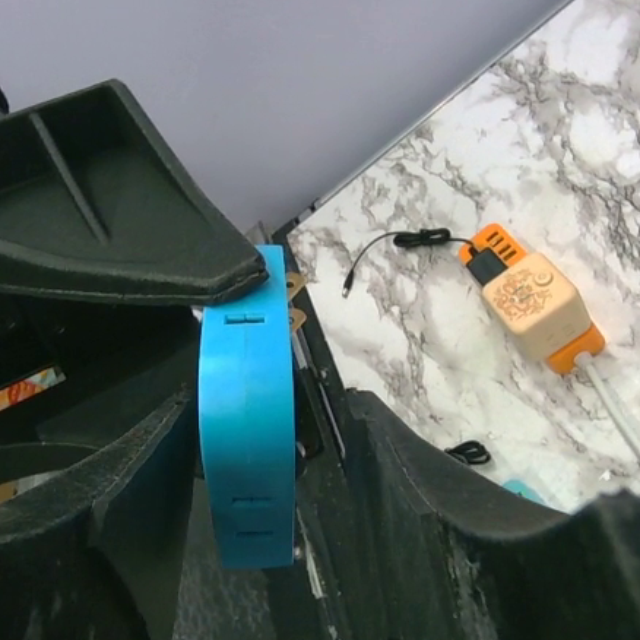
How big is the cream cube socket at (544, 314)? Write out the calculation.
Real size: about 7.4 cm
Edges: (511, 268), (566, 343)
Size in the image = sqrt((566 - 511)^2 + (343 - 268)^2) = 93 px
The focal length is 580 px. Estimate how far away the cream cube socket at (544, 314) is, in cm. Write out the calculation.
Distance from the camera = focal length * real size / size in the image = 580 * 7.4 / 93 = 46.2 cm
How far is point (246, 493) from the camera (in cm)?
10.8
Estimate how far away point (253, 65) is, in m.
0.686
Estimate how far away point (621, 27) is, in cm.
60.4
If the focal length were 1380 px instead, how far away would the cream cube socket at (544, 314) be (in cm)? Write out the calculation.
Distance from the camera = focal length * real size / size in the image = 1380 * 7.4 / 93 = 109.8 cm
